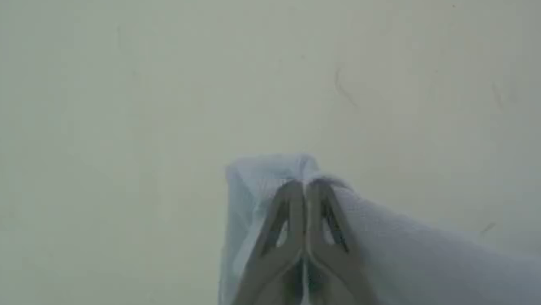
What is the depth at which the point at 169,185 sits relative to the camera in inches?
12.02

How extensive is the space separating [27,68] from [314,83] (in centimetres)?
18.4

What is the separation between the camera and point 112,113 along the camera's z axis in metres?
0.279

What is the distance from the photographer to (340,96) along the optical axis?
24.8cm

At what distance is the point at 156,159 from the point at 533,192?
0.263 meters

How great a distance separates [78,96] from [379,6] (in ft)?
0.655

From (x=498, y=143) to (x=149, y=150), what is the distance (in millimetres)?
235

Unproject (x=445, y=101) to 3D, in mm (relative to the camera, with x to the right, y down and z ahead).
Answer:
(108, -31, 237)

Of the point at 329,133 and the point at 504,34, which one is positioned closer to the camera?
the point at 504,34

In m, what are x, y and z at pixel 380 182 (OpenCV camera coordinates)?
(0.076, 0.022, 0.274)

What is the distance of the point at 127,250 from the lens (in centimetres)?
35.6

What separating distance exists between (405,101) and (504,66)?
0.201 feet

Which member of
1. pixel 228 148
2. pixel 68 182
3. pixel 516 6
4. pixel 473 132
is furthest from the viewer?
pixel 68 182

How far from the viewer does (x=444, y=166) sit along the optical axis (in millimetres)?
260

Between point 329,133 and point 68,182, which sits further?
point 68,182

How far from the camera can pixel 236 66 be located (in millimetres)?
249

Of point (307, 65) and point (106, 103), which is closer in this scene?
point (307, 65)

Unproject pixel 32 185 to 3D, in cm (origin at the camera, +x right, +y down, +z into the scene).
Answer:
(-18.1, 2.6, 32.9)

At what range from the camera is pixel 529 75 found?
8.71 inches

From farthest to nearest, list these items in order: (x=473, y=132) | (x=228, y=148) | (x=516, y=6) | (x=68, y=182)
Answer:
(x=68, y=182) > (x=228, y=148) > (x=473, y=132) > (x=516, y=6)

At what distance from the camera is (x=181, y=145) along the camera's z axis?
0.931 ft

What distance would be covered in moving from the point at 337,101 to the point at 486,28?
0.315 ft

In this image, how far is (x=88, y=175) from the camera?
31.2 centimetres
